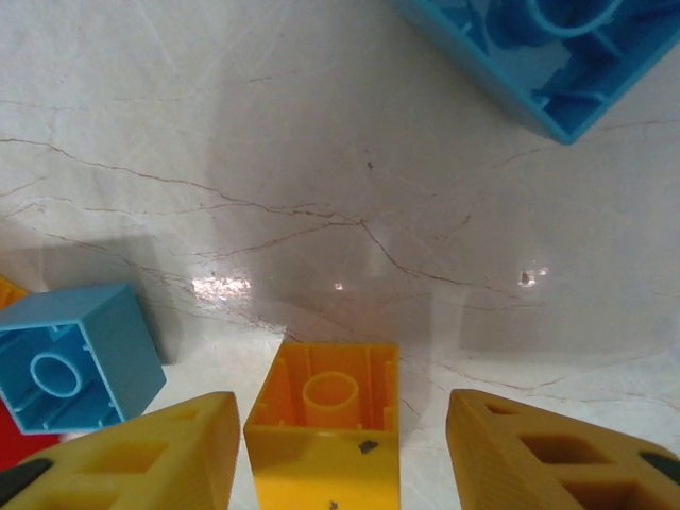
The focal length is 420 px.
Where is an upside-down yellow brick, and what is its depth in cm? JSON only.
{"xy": [323, 435], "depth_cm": 8.3}
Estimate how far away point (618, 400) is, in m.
0.107
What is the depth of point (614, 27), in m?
0.072
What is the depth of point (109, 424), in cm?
10.2
